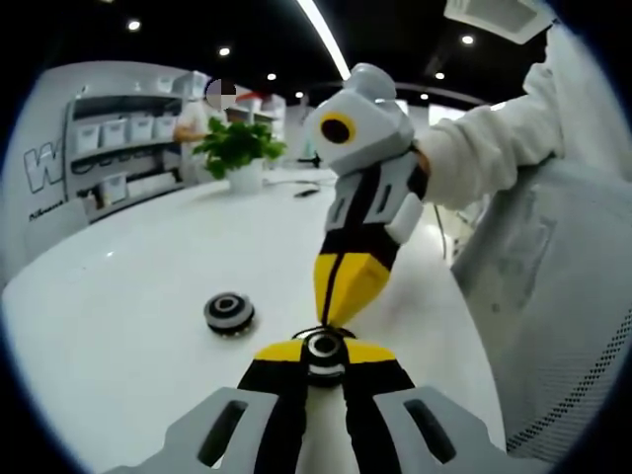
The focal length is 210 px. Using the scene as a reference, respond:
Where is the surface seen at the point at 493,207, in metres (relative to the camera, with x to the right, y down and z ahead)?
(0.222, -0.045, 0.201)

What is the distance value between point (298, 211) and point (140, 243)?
0.363 meters

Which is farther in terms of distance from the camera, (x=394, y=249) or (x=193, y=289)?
(x=193, y=289)

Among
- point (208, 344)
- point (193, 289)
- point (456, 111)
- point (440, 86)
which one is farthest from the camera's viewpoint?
point (456, 111)

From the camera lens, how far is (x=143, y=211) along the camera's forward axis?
0.571 metres

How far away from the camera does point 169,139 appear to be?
1589 mm

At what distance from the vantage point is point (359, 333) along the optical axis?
0.155m

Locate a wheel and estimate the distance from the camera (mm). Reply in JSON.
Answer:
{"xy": [323, 346], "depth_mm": 121}

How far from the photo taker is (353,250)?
0.130m

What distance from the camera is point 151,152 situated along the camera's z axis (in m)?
1.804

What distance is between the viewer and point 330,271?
135mm

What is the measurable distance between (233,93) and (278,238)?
4.045 metres

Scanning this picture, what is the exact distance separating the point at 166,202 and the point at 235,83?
3668 mm

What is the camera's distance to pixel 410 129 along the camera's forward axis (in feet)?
0.461

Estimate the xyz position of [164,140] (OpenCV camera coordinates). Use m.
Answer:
(-1.627, -1.056, 1.533)

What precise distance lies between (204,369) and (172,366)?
29 mm

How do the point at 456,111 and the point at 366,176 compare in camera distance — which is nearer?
the point at 366,176

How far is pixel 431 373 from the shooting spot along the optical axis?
0.112m
